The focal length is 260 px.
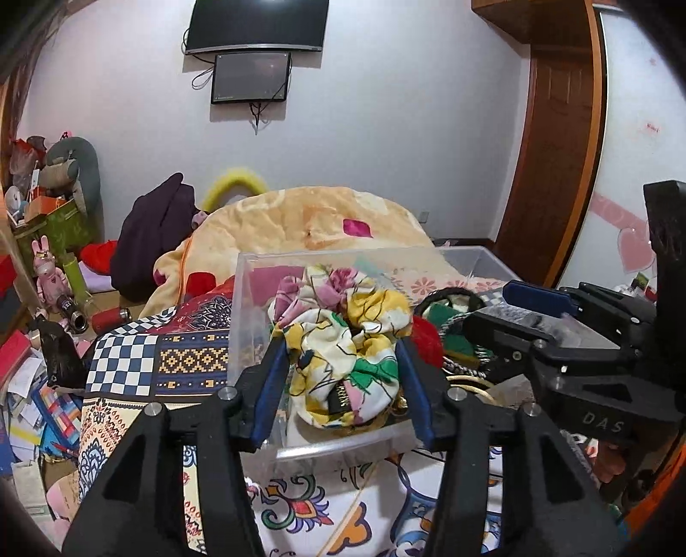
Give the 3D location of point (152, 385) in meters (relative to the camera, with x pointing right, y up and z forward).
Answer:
(-0.166, -0.095, 0.170)

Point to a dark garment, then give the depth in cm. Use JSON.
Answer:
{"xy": [159, 240], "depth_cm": 59.5}

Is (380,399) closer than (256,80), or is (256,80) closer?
(380,399)

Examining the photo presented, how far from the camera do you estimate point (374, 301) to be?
0.452 ft

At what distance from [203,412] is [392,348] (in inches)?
3.39

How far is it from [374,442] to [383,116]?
1688mm

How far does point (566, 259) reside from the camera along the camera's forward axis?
101.9cm

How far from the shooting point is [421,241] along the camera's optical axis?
0.801 meters

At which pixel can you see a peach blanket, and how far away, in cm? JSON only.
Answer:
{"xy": [322, 223], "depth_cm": 72.8}

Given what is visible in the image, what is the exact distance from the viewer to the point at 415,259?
258mm

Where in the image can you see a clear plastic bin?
(251, 326)

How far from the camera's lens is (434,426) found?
64 millimetres

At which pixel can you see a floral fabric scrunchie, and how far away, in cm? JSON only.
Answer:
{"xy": [343, 339], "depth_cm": 12.0}

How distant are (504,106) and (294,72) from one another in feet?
5.533

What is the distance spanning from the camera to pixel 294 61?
1066 millimetres

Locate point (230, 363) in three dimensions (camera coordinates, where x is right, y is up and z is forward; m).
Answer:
(-0.058, -0.044, 0.121)

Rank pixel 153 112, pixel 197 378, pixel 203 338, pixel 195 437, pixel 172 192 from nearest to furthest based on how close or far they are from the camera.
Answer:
pixel 195 437
pixel 197 378
pixel 203 338
pixel 172 192
pixel 153 112

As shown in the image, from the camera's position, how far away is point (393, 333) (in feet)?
0.418

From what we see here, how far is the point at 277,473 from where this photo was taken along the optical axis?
11.7 cm

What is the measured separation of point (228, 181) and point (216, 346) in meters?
1.363

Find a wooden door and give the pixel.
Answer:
(558, 150)

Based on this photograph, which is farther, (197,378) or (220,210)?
(220,210)
